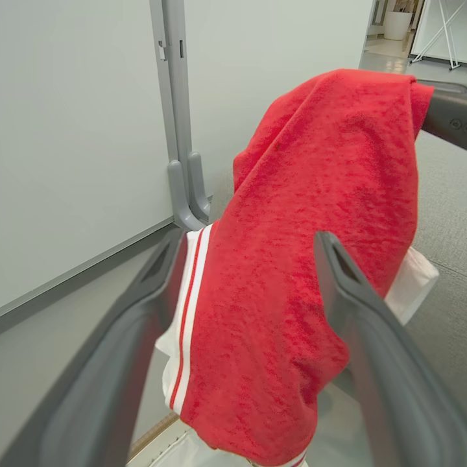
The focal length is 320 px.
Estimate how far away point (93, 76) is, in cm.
57.6
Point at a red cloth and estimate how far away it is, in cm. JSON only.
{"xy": [325, 166], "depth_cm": 18.2}
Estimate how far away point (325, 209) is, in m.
0.182
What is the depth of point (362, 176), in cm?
17.3
